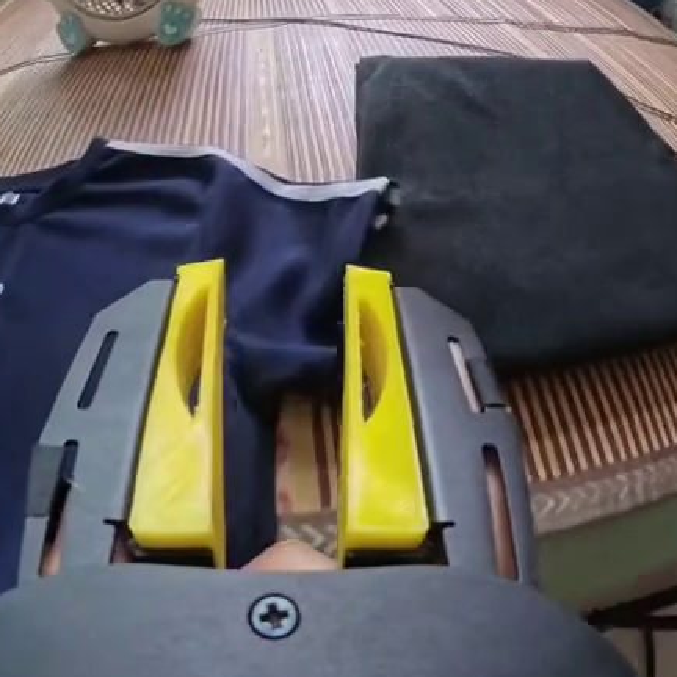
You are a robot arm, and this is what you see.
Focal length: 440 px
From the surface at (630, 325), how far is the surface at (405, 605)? My estimate is 30.2 centimeters.
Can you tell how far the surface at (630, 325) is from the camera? Depth: 27.5 centimeters.
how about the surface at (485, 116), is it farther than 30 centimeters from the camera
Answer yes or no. Yes.
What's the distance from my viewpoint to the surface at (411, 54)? Somewhere near 52.8 centimeters.
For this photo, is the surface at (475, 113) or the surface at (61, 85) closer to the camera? The surface at (475, 113) is nearer the lens.
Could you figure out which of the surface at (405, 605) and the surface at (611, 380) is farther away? The surface at (611, 380), it's more distant.
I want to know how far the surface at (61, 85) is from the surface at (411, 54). Roughly 53.0 centimeters.
